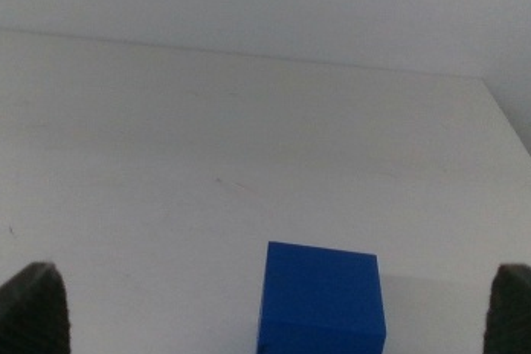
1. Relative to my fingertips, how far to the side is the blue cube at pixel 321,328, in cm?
Right by 2.4 cm.
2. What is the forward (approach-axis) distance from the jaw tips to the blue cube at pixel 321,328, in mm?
~120 mm.
